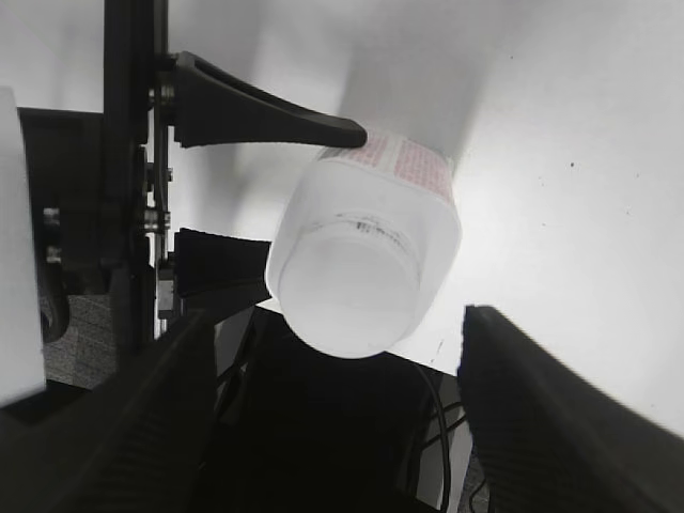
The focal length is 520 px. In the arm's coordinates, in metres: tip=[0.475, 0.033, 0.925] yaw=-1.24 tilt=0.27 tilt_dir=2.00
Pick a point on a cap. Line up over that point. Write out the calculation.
Cap: pixel (358, 290)
Where the gripper would land: (361, 294)
Offset right in the picture ≈ -0.001 m
Offset up in the picture ≈ 0.000 m
Picture right, in the arm's axes = (cos(yaw), sin(yaw)) = (cos(-1.24), sin(-1.24)) = (0.325, -0.946)
Picture up, in the arm's axes = (-sin(yaw), cos(yaw)) = (0.946, 0.325)
Move = offset right × picture right + offset up × picture up = -0.001 × (0.325, -0.946) + 0.000 × (0.946, 0.325) = (0.000, 0.001) m
Goal = tip + move = (0.475, 0.033) + (0.000, 0.001) = (0.475, 0.034) m
Distance to move = √(0.000² + 0.001²) = 0.001 m
Already lined up (within 0.02 m)? 0.001 < 0.02, so yes
